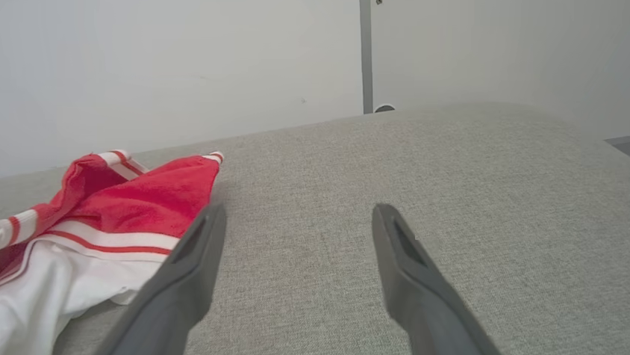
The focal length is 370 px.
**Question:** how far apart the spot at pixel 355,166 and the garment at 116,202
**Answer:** Approximately 0.184 m.

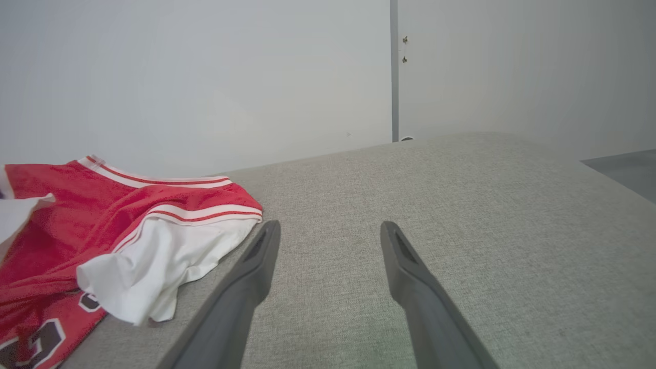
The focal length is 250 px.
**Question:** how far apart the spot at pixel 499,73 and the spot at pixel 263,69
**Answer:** Approximately 0.534 m.

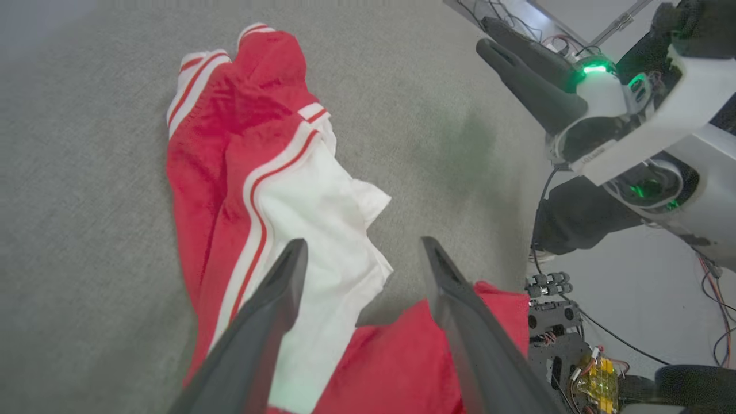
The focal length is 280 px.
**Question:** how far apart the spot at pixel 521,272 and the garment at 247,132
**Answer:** Approximately 0.285 m.

